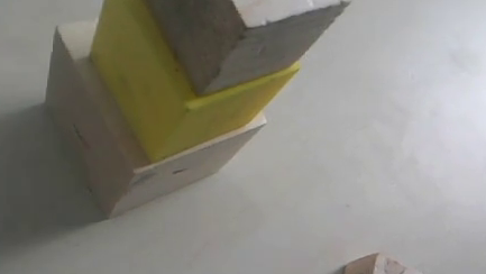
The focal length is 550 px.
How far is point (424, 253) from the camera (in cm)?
42.5
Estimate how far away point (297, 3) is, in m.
0.185
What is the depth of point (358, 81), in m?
0.446
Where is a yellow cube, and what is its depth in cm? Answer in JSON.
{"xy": [172, 119], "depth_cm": 22.7}
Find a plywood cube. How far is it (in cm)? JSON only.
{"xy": [237, 20], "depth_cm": 17.6}
